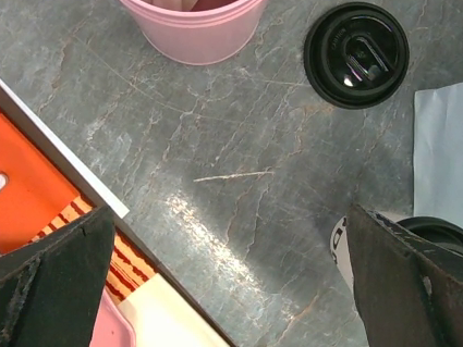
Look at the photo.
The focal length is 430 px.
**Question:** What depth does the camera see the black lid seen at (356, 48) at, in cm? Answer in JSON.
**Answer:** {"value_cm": 34.8}

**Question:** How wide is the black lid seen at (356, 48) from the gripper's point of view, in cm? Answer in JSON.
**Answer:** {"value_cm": 8.5}

